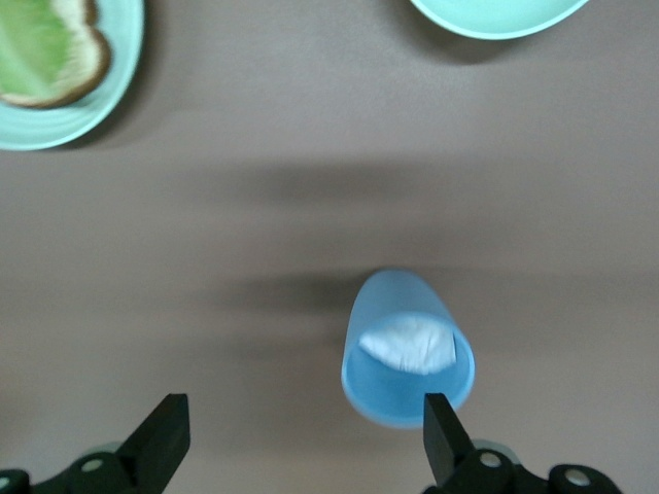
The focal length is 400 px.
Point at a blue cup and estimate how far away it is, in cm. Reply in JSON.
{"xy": [399, 395], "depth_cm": 27.3}
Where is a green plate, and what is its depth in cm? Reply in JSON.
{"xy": [26, 129], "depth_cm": 28.6}
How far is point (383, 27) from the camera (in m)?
0.267
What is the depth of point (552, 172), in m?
0.294
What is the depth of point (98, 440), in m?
0.399
